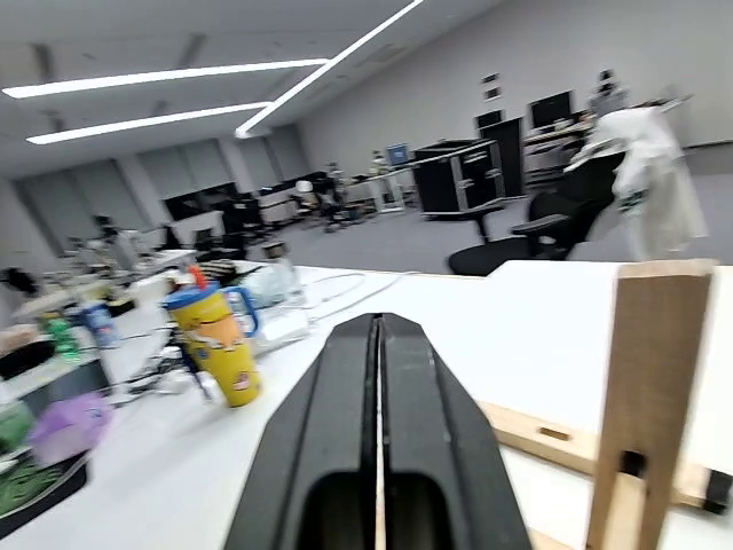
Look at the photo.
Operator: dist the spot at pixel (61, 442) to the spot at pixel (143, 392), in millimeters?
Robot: Estimated: 117 millimeters.
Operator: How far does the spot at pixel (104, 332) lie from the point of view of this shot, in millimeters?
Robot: That's 842 millimeters.
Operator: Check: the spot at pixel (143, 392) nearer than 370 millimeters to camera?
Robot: no
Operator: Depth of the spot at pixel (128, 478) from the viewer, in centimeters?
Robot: Approximately 40.0 centimeters.
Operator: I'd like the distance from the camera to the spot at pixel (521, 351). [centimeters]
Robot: It's about 44.1 centimeters away.
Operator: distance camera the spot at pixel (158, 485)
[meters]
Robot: Looks like 0.382 meters.
